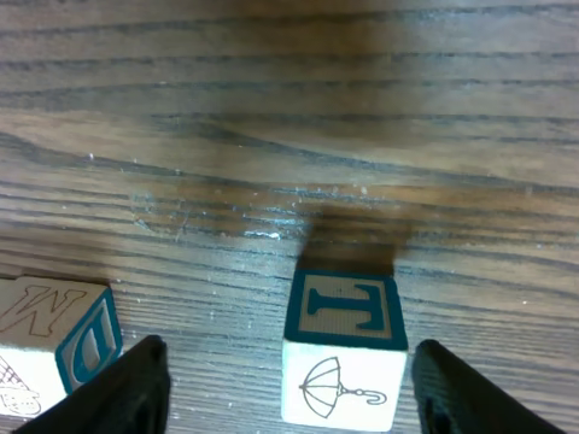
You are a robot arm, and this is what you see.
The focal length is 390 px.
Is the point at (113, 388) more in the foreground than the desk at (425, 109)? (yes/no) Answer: Yes.
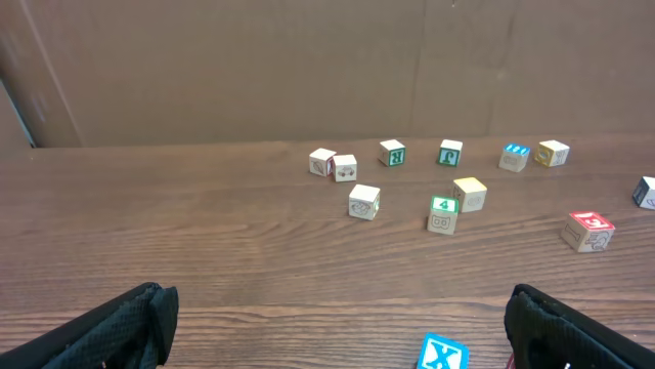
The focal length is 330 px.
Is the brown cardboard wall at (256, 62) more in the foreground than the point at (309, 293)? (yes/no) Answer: No.
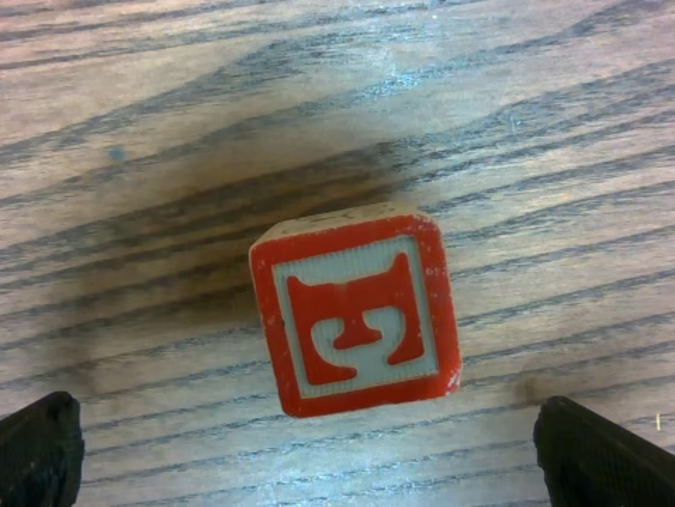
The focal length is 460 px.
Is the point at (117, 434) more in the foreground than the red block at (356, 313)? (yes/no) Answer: No.
